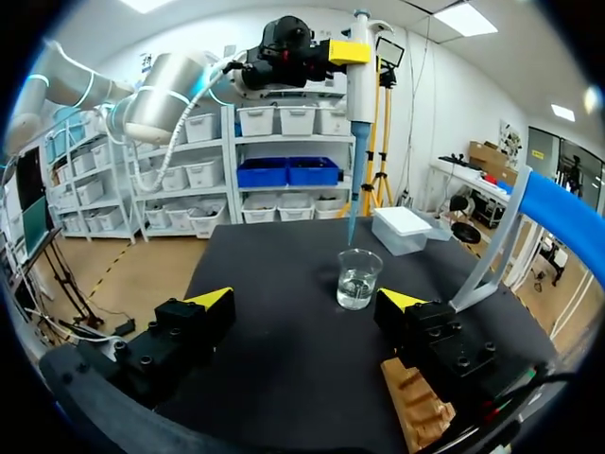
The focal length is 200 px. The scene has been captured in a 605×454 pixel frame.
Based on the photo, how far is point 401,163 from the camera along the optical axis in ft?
7.389

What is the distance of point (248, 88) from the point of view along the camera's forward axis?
0.813 feet

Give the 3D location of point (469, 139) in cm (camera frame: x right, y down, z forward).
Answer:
(260.1, -130.3, 219.6)

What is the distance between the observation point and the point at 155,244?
170.7cm

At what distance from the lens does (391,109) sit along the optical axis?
1942mm

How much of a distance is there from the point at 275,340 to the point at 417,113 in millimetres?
2750

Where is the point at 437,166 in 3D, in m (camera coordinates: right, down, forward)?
(1.530, -0.634, 1.920)

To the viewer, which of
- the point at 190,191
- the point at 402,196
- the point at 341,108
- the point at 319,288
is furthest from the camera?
the point at 402,196

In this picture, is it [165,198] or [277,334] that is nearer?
[277,334]

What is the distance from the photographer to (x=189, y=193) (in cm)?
159.6

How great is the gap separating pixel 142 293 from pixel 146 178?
1.062 meters

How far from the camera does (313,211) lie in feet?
5.808

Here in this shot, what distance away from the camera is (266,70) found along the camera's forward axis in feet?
0.666

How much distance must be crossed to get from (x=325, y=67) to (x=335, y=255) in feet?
1.179

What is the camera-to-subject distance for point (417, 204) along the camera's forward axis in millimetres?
2566

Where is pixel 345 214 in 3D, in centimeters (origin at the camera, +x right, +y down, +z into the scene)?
(41.9, -7.3, 213.5)

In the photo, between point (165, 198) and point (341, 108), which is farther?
point (165, 198)

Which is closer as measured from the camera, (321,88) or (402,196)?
(321,88)

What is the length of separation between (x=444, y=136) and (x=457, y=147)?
0.333m

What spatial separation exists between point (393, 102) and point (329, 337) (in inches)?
98.00

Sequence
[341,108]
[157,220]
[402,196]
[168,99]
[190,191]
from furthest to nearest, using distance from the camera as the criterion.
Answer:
[402,196], [157,220], [190,191], [341,108], [168,99]

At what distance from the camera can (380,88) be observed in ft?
5.913

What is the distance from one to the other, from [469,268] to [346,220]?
1.241ft
